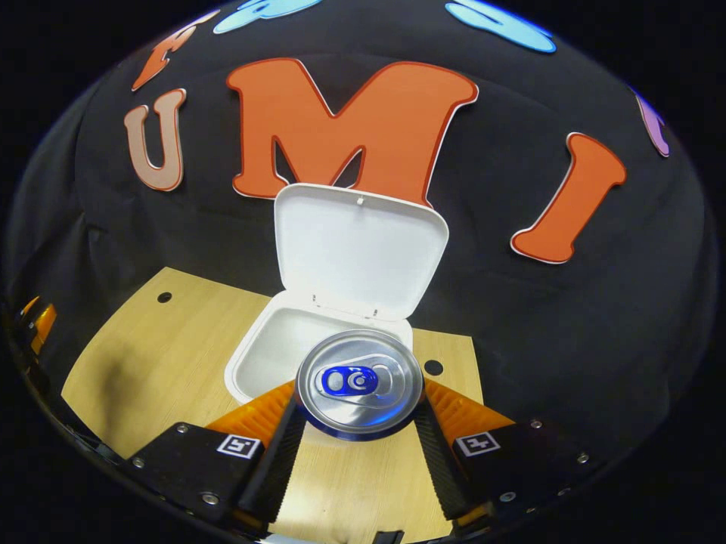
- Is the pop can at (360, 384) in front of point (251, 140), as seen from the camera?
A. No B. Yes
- B
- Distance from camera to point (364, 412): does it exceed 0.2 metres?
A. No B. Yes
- A
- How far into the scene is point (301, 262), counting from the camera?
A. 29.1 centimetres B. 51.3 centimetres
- A
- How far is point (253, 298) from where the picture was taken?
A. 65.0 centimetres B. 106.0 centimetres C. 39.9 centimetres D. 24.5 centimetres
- A
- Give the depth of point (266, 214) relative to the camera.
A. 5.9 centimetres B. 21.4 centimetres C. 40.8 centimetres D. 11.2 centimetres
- C
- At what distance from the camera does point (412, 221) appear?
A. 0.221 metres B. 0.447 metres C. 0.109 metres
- A
